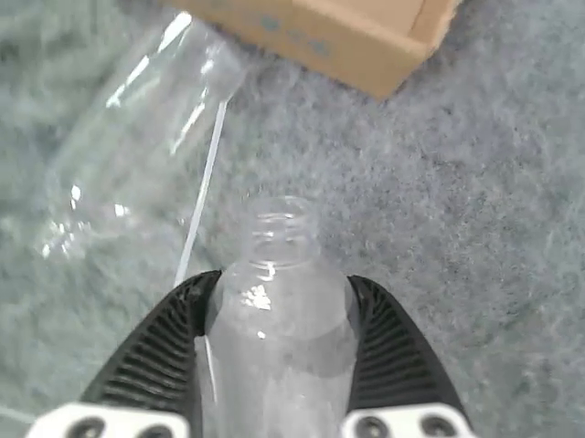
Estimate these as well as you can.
Give me the range from the camera to the uncapped bottle seen at (279, 329). -> 12.1 cm.
i need the depth for pixel (396, 158) -> 20.1 cm.
Estimate how far from the lens pixel (83, 42) is. -> 20.3 cm.
In this photo, does pixel (157, 288) lie less than 8 cm from the point the shot was taken from? -> Nope.
